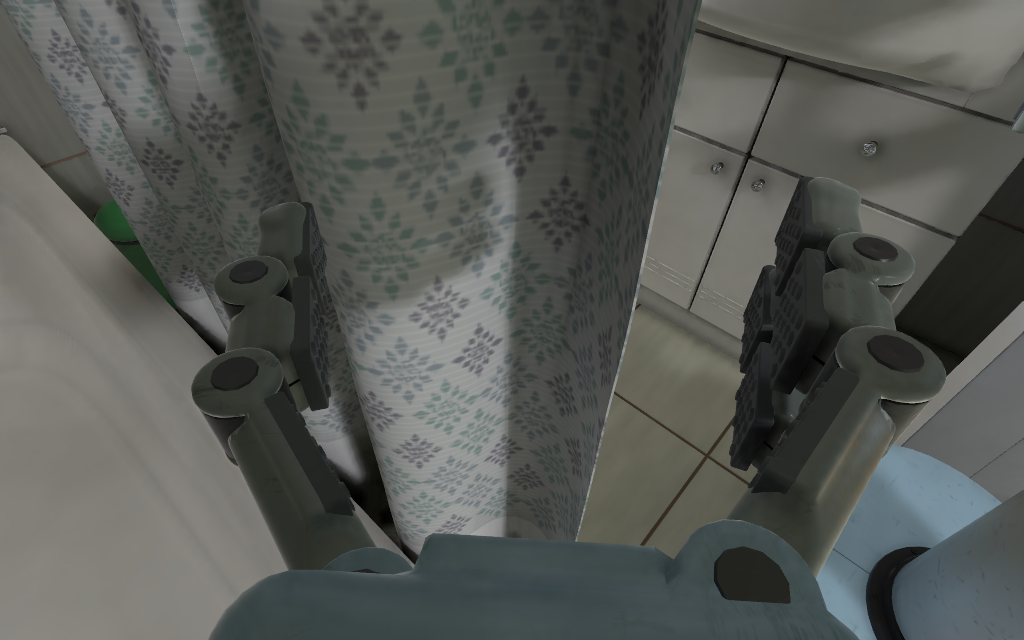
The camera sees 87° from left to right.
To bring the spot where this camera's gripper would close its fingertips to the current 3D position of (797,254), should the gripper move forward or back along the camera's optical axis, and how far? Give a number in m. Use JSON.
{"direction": "back", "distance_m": 0.030}

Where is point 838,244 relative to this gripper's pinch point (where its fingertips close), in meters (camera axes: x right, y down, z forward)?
(0.056, 0.006, -0.039)

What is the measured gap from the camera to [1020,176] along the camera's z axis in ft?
3.377

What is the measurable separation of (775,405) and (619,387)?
109.1 cm

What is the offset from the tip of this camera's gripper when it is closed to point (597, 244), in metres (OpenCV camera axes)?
(0.038, -0.020, 0.148)

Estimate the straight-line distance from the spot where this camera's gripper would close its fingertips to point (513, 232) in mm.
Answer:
158

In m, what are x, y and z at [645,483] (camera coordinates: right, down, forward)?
(0.253, 0.310, 1.023)

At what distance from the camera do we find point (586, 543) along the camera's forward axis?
6.3 centimetres

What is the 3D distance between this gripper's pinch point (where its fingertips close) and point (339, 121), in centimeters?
12.6

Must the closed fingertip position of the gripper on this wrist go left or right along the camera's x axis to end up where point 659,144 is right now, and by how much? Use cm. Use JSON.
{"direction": "right", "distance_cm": 4.4}

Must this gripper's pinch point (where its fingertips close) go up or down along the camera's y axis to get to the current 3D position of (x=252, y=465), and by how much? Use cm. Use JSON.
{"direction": "down", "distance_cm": 4.4}

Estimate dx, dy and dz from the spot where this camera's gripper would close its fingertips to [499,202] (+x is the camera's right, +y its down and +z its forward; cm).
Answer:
(-1.5, -4.0, 13.6)

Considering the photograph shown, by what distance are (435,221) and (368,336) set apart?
0.089m

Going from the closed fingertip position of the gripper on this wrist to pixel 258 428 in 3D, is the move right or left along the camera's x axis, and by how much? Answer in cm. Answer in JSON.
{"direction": "left", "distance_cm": 4.9}

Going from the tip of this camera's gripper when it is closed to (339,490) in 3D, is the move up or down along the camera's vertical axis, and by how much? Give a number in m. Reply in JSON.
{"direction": "down", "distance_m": 0.046}

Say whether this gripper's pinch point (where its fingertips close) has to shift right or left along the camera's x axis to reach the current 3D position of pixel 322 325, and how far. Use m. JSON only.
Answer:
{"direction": "left", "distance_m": 0.050}

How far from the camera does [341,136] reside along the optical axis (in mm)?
226

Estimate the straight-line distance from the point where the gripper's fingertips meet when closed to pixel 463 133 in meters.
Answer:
0.122

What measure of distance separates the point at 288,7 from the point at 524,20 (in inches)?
3.64

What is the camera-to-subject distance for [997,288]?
1.151 m
